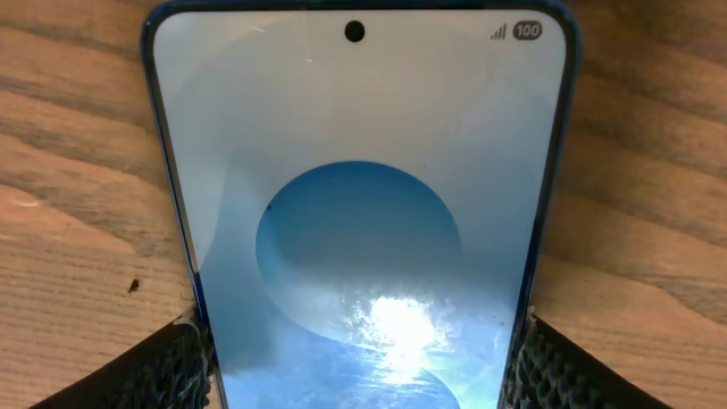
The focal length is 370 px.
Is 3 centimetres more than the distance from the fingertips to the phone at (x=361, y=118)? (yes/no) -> no
